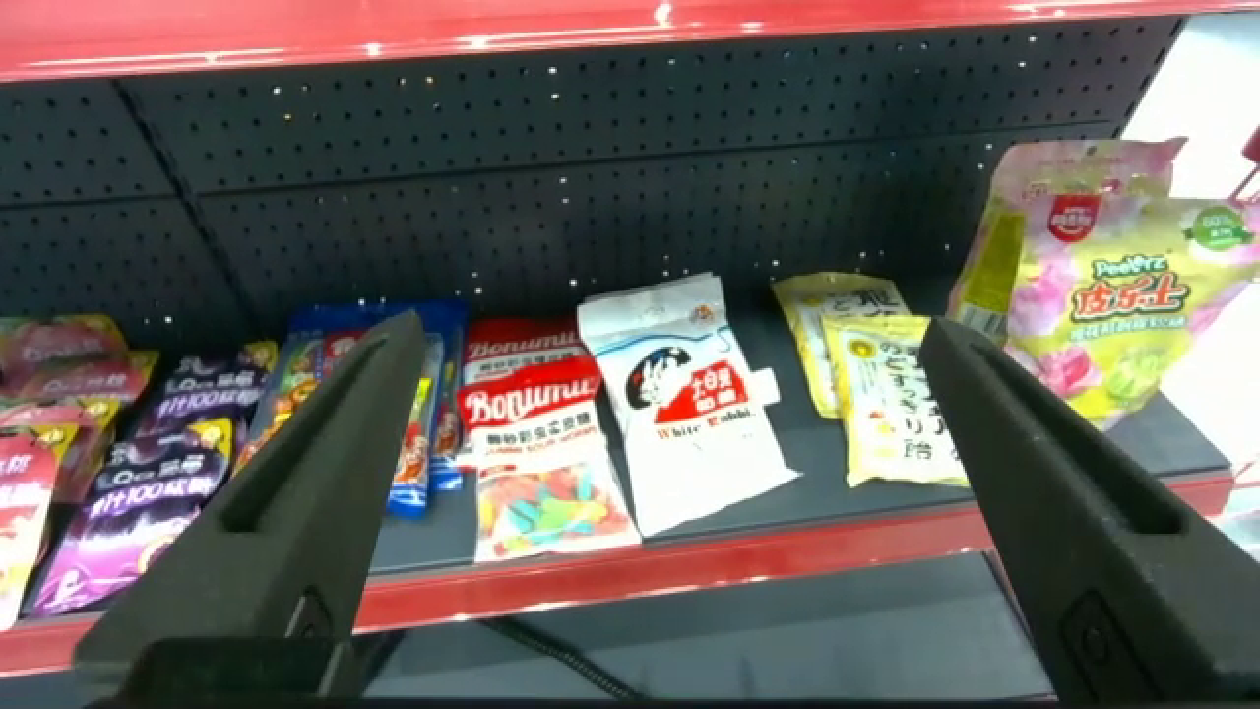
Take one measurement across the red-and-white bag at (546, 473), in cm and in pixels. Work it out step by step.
Real size ≈ 16.6 cm
Opposite edges: (532, 365), (557, 553)
Size in the image = √((557 − 532)² + (553 − 365)²) = 190 px
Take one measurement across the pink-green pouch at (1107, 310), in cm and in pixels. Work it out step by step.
Real size ≈ 15.2 cm
Opposite edges: (1012, 304), (1213, 317)
Size in the image = √((1213 − 1012)² + (317 − 304)²) = 201 px
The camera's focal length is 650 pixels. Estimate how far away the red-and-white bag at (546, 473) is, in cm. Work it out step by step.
Distance from the camera = focal length × real size ÷ size in the image = 650 × 16.6 ÷ 190 = 56.8 cm
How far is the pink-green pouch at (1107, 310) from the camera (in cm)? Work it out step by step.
Distance from the camera = focal length × real size ÷ size in the image = 650 × 15.2 ÷ 201 = 49.2 cm
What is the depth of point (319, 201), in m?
0.589
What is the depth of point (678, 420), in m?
0.547
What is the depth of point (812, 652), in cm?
84.0
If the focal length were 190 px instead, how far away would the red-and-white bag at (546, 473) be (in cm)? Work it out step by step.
Distance from the camera = focal length × real size ÷ size in the image = 190 × 16.6 ÷ 190 = 16.6 cm
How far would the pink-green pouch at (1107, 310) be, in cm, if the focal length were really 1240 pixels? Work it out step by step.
Distance from the camera = focal length × real size ÷ size in the image = 1240 × 15.2 ÷ 201 = 93.8 cm
